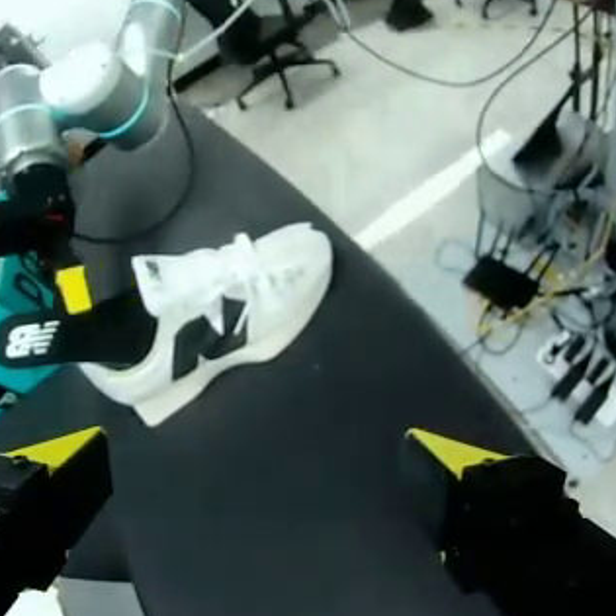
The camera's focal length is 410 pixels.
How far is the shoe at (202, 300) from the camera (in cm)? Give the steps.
True size ≈ 12.9 cm
Edge pixels: (177, 256), (239, 365)
Size in the image = √((239 − 177)² + (365 − 256)²) = 125 px
Depth = focal length × true size ÷ size in the image = 410 × 12.9 ÷ 125 = 42.3 cm
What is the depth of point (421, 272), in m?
1.167
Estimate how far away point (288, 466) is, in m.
0.348
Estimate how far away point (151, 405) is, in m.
0.431
